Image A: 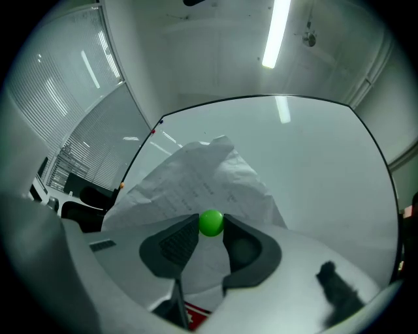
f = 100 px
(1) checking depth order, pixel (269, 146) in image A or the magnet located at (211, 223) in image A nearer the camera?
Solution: The magnet located at (211, 223) in image A.
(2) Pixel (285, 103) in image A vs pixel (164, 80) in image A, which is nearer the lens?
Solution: Pixel (285, 103) in image A.
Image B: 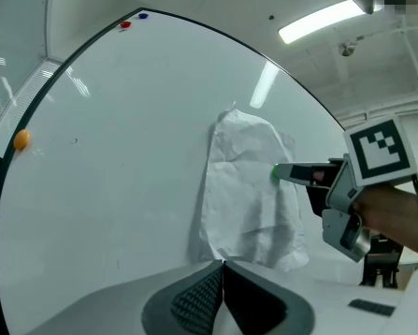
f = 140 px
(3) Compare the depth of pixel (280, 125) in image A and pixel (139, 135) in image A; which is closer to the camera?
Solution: Pixel (280, 125) in image A.
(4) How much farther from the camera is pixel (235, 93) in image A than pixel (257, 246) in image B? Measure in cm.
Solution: 178.1cm.
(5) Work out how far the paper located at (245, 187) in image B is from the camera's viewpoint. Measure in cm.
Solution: ~22.0cm.
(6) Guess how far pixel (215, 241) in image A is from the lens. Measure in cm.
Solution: ~17.5cm.
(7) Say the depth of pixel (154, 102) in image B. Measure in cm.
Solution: ~21.7cm.
